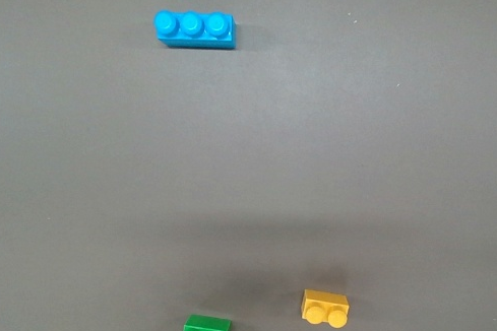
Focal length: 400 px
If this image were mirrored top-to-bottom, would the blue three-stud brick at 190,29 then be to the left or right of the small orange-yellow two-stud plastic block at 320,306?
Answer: left
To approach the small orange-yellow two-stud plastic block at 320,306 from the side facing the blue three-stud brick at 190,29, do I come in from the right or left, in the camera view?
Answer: left
